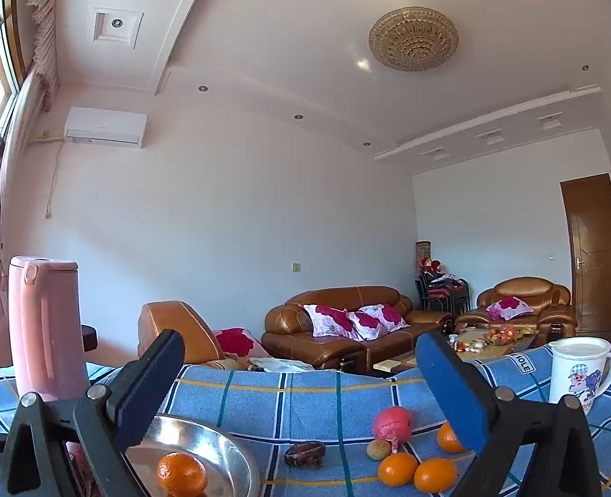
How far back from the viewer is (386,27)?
1.583m

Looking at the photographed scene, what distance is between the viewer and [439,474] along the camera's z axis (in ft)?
0.551

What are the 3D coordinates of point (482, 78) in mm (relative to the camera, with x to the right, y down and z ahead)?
(1875, -1790, 2133)

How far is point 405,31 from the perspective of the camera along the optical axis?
5.202 feet

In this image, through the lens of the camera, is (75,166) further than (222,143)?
No

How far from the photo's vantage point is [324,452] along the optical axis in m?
0.238

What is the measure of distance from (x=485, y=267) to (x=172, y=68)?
4.644 m

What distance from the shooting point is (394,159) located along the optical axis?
4.222m

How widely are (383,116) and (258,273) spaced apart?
7.822 ft

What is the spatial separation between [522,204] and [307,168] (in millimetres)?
3160

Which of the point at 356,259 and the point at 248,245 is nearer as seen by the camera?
the point at 248,245

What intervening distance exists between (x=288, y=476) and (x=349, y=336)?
7.393 ft

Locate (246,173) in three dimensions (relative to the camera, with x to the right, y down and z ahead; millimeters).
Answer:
(-616, -793, 2845)

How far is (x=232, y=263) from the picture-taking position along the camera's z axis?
103.45 inches

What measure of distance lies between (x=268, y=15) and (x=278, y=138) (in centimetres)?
161.1

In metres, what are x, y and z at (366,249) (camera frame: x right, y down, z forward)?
(0.822, 0.015, 3.760)

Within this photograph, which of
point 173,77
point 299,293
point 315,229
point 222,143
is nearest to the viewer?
point 173,77

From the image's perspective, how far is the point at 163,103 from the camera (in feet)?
7.617

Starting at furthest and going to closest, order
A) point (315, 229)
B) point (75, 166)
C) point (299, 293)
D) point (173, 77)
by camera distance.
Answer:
1. point (315, 229)
2. point (299, 293)
3. point (173, 77)
4. point (75, 166)

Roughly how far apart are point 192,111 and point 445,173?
3.974 m

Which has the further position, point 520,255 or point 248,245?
point 520,255

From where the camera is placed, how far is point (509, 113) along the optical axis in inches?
98.83

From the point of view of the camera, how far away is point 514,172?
327.8 centimetres
